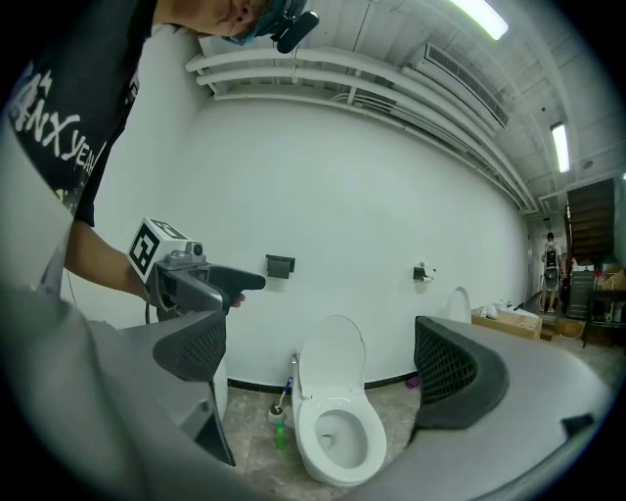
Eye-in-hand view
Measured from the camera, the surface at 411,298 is 107.6 centimeters away.
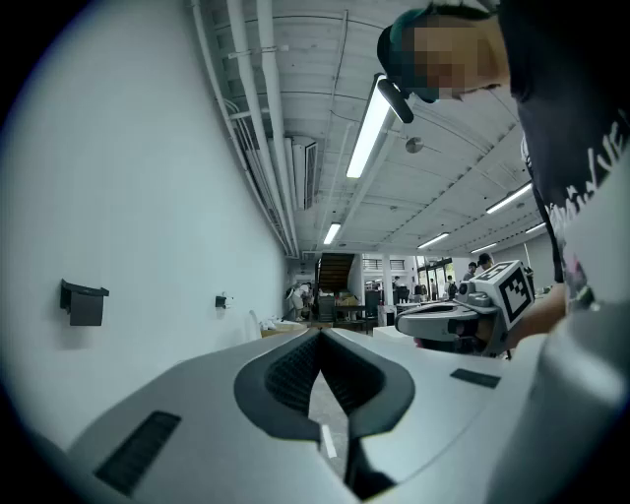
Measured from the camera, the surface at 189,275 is 86.1 centimeters away.
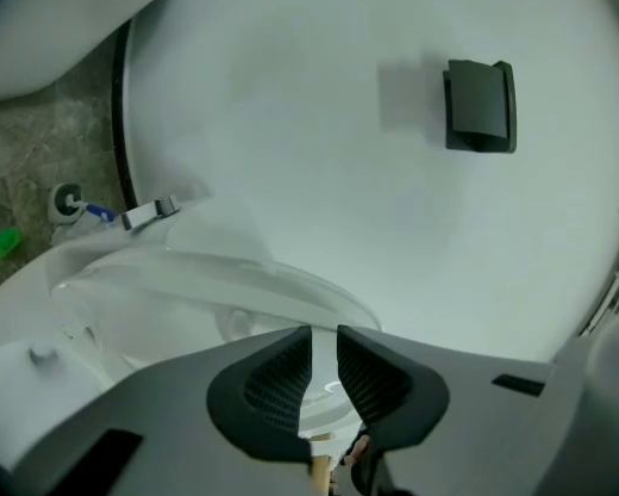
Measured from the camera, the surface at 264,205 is 42.3 centimeters away.
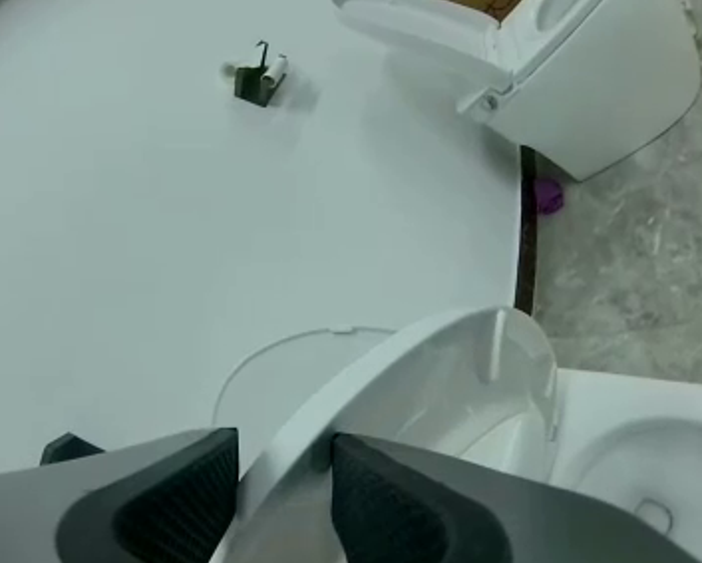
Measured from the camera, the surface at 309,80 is 86.9 centimeters away.
